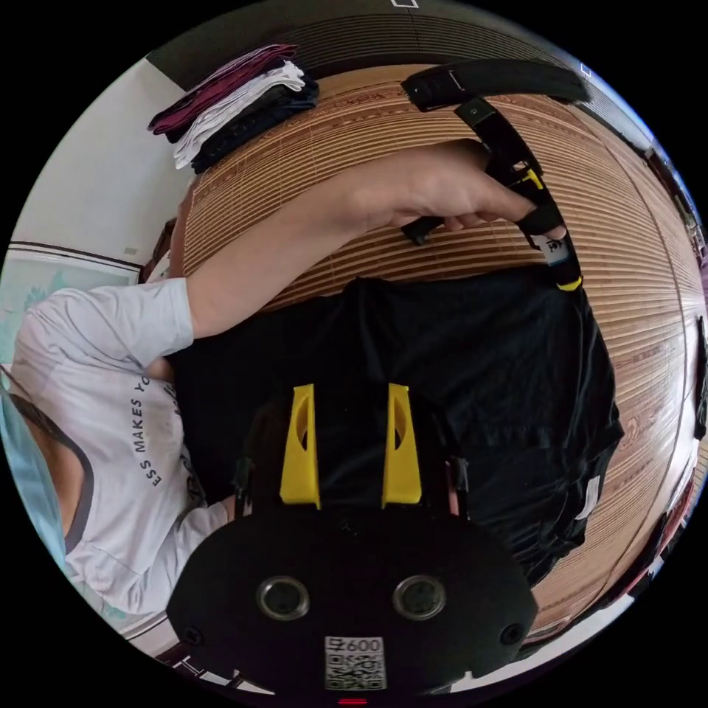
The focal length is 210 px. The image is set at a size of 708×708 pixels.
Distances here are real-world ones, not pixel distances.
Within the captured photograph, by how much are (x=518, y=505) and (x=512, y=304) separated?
0.37 m

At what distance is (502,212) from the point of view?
166 mm

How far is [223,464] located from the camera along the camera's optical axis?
421mm

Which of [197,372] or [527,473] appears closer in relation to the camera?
[527,473]

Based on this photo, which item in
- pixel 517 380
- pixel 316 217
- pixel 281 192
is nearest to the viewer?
pixel 316 217

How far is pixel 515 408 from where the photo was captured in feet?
0.92

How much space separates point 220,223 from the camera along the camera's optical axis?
0.43 meters

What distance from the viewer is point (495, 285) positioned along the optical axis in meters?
0.28

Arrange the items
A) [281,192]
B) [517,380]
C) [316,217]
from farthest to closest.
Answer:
[281,192] → [517,380] → [316,217]

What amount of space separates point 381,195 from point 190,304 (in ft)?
1.32

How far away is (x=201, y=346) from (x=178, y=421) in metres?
0.21

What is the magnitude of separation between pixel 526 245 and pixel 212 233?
75.8 centimetres

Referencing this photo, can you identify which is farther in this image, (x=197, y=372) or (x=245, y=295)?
(x=197, y=372)

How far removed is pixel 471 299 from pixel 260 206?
51.3 centimetres

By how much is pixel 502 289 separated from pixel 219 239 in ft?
2.16

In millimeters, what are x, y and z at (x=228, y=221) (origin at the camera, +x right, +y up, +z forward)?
(-341, 376, 422)

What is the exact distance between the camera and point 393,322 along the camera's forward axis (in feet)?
1.08

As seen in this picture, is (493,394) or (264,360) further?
(264,360)

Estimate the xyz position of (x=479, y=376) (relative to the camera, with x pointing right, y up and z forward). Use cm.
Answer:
(19.8, -2.3, 29.8)

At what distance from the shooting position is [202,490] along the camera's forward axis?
1.345 feet

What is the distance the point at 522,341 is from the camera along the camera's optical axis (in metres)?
0.28

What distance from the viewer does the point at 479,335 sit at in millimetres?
295

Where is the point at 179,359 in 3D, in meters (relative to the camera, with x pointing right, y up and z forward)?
(-0.518, 0.007, 0.486)
